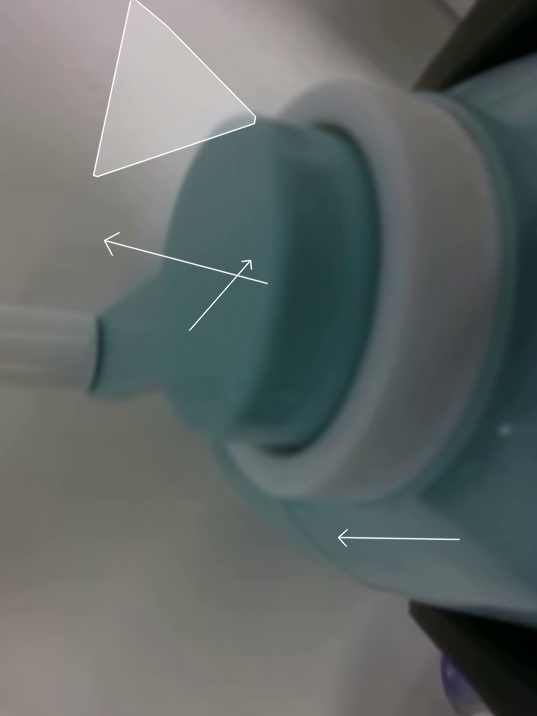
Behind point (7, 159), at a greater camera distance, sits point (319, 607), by 48 millimetres.
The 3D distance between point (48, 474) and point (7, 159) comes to 74 millimetres.
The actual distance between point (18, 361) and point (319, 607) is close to 109 millimetres.
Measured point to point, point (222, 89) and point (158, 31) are 18 millimetres apart.
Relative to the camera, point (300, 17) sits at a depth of 176 millimetres.
